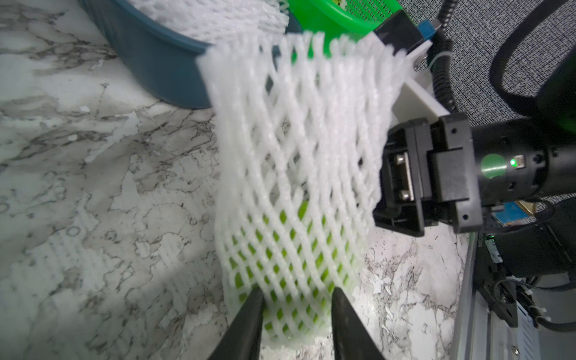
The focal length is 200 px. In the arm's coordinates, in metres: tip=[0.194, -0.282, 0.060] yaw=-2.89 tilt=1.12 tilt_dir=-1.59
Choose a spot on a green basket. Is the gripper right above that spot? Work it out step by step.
Green basket: at (321, 15)
Going straight down, the gripper lands at: (294, 297)
Error right in the picture ≈ 0.012 m
Error up in the picture ≈ 0.230 m
Picture right, in the arm's axes = (cos(yaw), sin(yaw)) = (cos(-2.89), sin(-2.89)) = (-0.969, -0.249)
Picture up, in the arm's axes = (-sin(yaw), cos(yaw)) = (0.249, -0.969)
Move = error right × picture right + error up × picture up = 0.012 × (-0.969, -0.249) + 0.230 × (0.249, -0.969) = (0.046, -0.226) m
Goal = tip + move = (0.194, -0.282) + (0.046, -0.226) = (0.240, -0.508) m
Length of the move = √(0.046² + (-0.226)²) = 0.231 m
Lined up (within 0.02 m)? 0.231 ≥ 0.02, so no
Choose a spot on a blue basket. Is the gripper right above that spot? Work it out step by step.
Blue basket: at (159, 54)
Going straight down, the gripper lands at: (294, 297)
Error right in the picture ≈ -0.095 m
Error up in the picture ≈ 0.123 m
Picture right, in the arm's axes = (cos(yaw), sin(yaw)) = (cos(-2.89), sin(-2.89)) = (-0.969, -0.249)
Picture up, in the arm's axes = (-sin(yaw), cos(yaw)) = (0.249, -0.969)
Move = error right × picture right + error up × picture up = -0.095 × (-0.969, -0.249) + 0.123 × (0.249, -0.969) = (0.123, -0.096) m
Goal = tip + move = (0.194, -0.282) + (0.123, -0.096) = (0.317, -0.378) m
Length of the move = √(0.123² + (-0.096)²) = 0.156 m
Lined up (within 0.02 m)? 0.156 ≥ 0.02, so no
